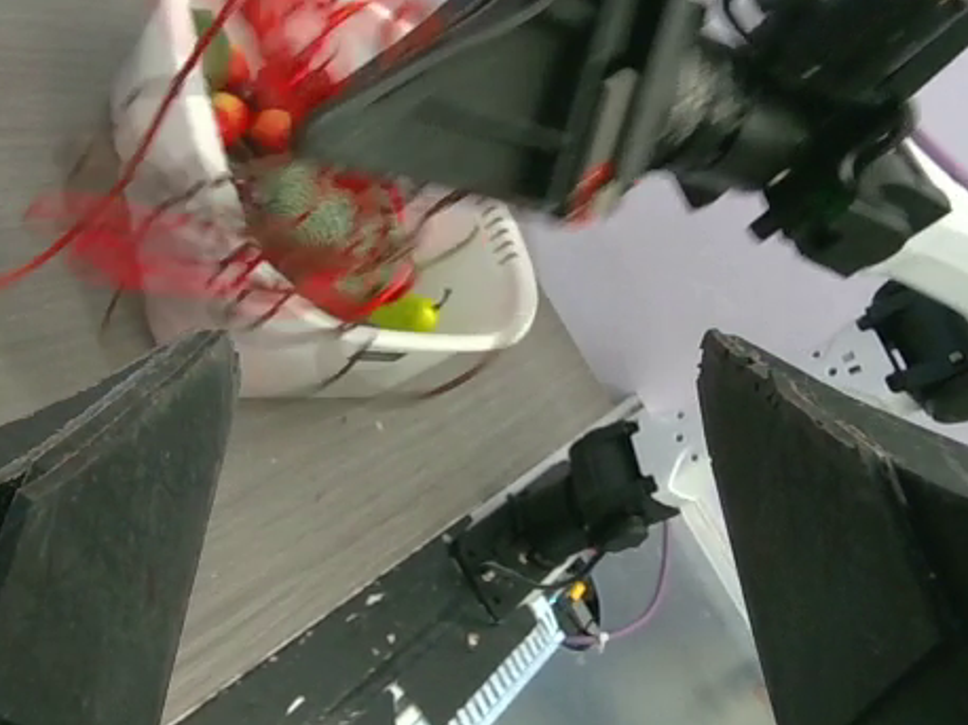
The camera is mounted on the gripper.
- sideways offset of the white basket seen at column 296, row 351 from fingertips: 4.3 inches left
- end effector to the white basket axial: 7.6 inches
